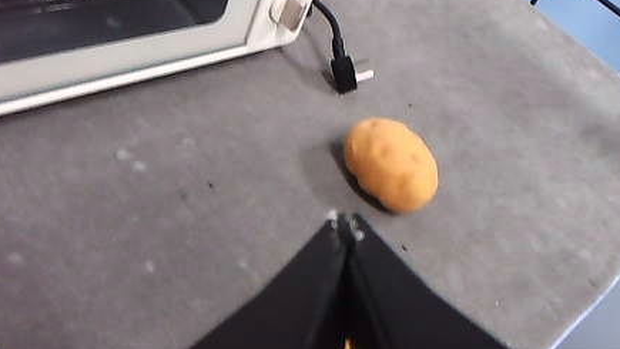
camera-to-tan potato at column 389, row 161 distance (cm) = 52.7
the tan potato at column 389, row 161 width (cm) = 8.9
